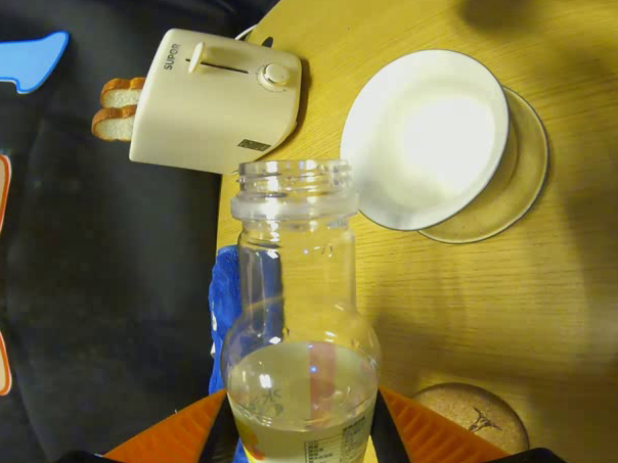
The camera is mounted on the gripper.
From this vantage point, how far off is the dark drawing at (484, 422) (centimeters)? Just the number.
11.2

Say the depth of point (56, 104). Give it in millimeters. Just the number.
344

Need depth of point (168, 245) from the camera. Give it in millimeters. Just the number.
453

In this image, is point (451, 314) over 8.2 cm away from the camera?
yes

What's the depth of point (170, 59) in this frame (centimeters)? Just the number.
23.3

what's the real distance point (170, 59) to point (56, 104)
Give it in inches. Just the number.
11.0

